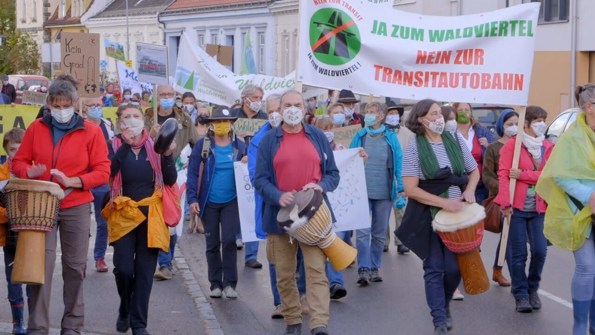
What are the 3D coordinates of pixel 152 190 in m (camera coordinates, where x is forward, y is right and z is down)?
(6.88, -1.09, 0.18)

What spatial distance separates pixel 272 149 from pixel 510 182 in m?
2.34

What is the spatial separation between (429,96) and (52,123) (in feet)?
11.3

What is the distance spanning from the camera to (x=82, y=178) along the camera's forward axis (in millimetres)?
6398

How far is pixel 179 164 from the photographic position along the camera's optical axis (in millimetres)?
10219

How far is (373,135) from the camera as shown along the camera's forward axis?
945 cm

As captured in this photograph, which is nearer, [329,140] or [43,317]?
[43,317]

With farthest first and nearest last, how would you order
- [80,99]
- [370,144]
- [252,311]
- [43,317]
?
[80,99] → [370,144] → [252,311] → [43,317]

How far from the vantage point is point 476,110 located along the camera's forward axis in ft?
76.6

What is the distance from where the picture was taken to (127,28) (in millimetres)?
55562

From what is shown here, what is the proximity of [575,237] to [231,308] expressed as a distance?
3162 millimetres

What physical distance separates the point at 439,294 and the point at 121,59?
2217 cm

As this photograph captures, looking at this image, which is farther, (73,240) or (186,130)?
(186,130)

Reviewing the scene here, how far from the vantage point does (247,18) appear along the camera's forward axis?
46.6 metres

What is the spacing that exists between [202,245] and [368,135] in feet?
10.5

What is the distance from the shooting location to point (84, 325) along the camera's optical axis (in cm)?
734

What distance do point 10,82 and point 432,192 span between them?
39.3 metres

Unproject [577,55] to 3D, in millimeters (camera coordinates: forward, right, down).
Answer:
(27844, 8512, -3398)

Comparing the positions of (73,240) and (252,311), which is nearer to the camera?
(73,240)

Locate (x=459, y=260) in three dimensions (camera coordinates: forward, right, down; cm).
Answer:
(692, 122, 70)

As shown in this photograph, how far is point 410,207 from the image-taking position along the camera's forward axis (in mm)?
7137

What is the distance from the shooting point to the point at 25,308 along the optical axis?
312 inches

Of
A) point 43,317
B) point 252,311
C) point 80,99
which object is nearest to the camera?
point 43,317
